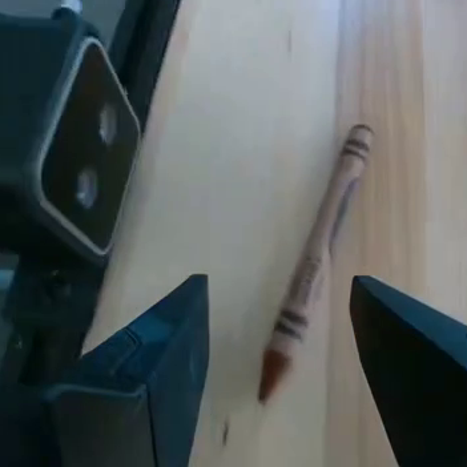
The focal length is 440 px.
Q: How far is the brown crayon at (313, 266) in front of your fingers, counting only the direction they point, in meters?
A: 0.017 m
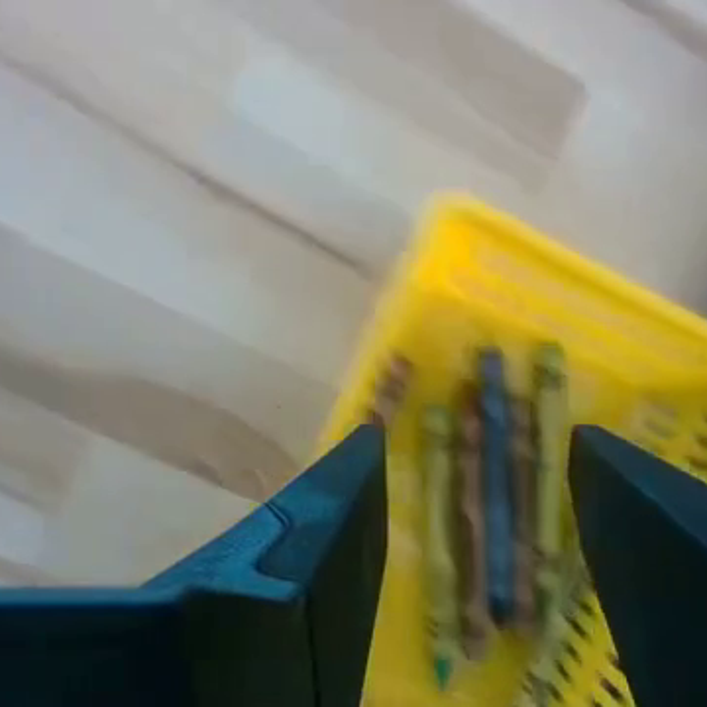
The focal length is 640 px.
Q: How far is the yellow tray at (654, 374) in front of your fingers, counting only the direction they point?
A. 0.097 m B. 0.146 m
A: A.
